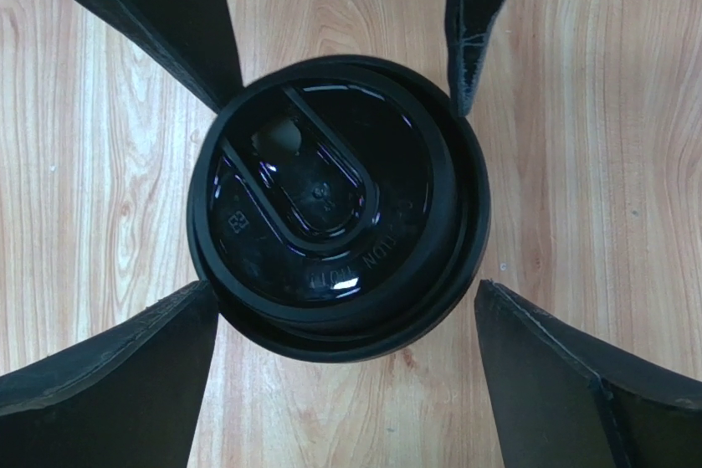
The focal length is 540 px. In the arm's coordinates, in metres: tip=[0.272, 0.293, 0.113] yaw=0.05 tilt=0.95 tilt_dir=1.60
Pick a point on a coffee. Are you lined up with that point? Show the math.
Coffee: pixel (338, 207)
Where the gripper would land if it went straight down: (343, 298)
Gap right in the picture ~ -0.001 m
Gap up in the picture ~ 0.024 m
Picture right, in the arm's axes = (cos(yaw), sin(yaw)) = (cos(0.05), sin(0.05)) = (0.999, 0.050)
Picture up, in the arm's axes = (-sin(yaw), cos(yaw)) = (-0.050, 0.999)
Move = gap right * picture right + gap up * picture up = -0.001 * (0.999, 0.050) + 0.024 * (-0.050, 0.999) = (-0.002, 0.024) m
New position = tip + move = (0.272, 0.293) + (-0.002, 0.024) = (0.270, 0.317) m
Length of the move = sqrt((-0.002)**2 + 0.024**2) = 0.024 m
Lined up (within 0.02 m)? 0.024 >= 0.02, so no
